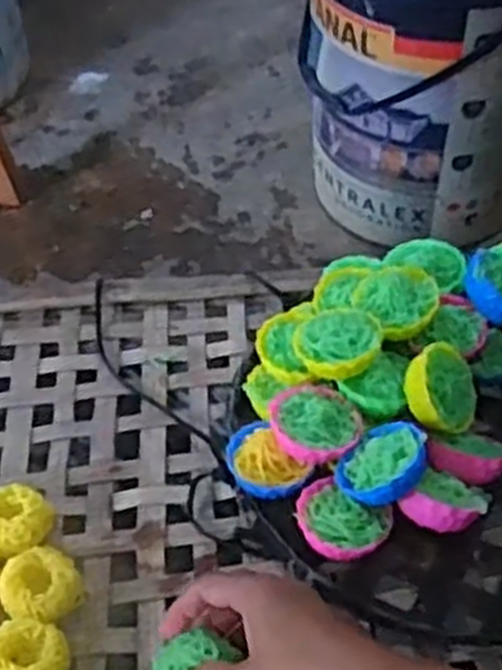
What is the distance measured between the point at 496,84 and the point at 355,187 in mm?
209

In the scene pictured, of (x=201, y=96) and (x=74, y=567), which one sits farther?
(x=201, y=96)

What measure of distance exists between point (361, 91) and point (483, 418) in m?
0.435

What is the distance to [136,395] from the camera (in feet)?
2.294

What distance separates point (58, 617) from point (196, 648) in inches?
4.48

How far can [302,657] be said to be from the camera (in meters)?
0.429

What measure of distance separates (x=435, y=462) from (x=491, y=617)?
0.107 metres

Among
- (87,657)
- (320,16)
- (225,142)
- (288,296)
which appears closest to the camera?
(87,657)

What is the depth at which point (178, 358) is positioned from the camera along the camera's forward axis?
0.729 m

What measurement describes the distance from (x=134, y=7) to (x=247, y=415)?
3.521ft

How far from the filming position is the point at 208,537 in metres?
0.605

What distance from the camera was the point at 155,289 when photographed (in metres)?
0.779

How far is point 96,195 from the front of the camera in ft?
3.999

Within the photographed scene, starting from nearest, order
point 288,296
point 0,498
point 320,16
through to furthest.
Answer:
1. point 0,498
2. point 288,296
3. point 320,16

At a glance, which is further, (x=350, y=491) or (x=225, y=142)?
(x=225, y=142)

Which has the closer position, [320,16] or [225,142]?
[320,16]

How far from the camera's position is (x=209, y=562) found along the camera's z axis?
595 millimetres

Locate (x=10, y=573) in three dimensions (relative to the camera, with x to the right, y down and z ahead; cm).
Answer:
(-15.4, 15.3, 56.1)

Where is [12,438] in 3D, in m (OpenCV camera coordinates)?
(-0.180, 0.078, 0.671)

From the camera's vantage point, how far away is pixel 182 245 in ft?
3.736

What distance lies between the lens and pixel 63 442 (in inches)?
26.31

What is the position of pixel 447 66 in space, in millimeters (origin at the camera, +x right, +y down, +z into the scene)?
(192, -260, 917)

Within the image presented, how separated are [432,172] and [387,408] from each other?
0.471 meters
